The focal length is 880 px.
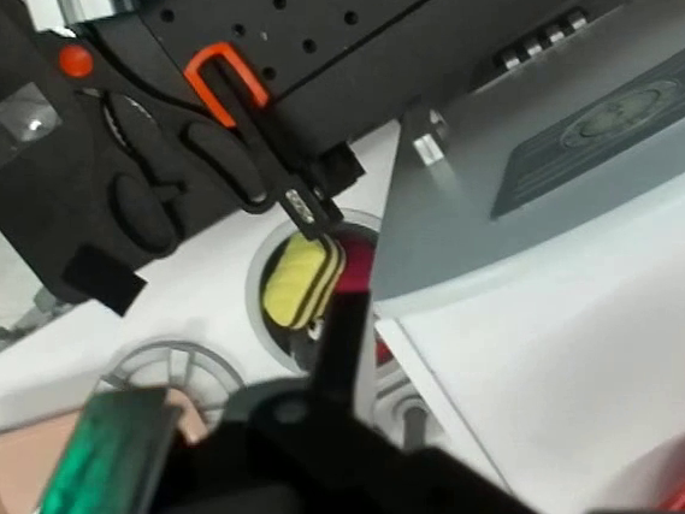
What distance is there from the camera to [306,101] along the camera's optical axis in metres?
0.468

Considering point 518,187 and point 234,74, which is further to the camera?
point 234,74

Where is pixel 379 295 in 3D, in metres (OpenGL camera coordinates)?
(0.015, -0.015, -0.357)

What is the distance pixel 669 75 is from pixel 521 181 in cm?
8.6

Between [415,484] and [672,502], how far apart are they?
25.5 centimetres

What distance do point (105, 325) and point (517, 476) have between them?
0.518 metres

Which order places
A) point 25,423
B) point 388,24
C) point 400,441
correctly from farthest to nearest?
point 25,423, point 400,441, point 388,24

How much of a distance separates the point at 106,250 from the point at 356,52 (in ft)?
0.588

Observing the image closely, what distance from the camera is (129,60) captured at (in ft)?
1.543

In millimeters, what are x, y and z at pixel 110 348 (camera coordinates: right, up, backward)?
(-202, -80, -820)

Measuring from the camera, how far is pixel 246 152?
1.542 ft

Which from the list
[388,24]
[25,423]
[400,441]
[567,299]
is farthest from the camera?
[25,423]

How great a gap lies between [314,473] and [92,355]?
755mm

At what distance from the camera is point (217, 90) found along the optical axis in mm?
444

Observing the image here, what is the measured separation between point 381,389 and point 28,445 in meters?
0.319

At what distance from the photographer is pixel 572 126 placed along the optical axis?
15.59 inches

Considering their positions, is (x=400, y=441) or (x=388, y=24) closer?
(x=388, y=24)

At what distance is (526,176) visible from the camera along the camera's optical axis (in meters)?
0.373

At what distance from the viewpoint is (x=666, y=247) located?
343 mm

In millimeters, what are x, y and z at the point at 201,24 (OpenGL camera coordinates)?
(-69, 116, -451)

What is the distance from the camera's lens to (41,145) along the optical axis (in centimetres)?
49.4

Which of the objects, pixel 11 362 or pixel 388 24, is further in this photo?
pixel 11 362

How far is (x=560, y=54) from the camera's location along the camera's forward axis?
562 mm
